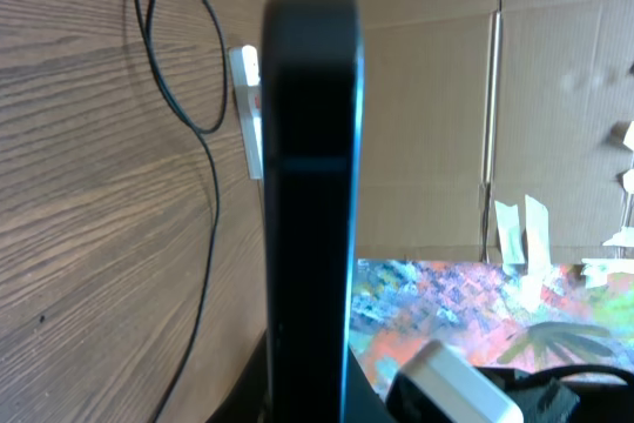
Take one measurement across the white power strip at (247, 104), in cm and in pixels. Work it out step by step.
Physical span: about 20.1 cm
Endpoints: (243, 47), (253, 179)
Apparent span = sqrt((253 - 243)^2 + (179 - 47)^2) = 132 px
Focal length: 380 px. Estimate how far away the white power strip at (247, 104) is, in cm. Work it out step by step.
Distance = focal length * physical span / apparent span = 380 * 20.1 / 132 = 57.9 cm
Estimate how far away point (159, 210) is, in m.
0.410
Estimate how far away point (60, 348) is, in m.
0.294
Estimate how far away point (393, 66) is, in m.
0.878
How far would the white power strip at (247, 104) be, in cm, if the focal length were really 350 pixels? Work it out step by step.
Distance = focal length * physical span / apparent span = 350 * 20.1 / 132 = 53.3 cm
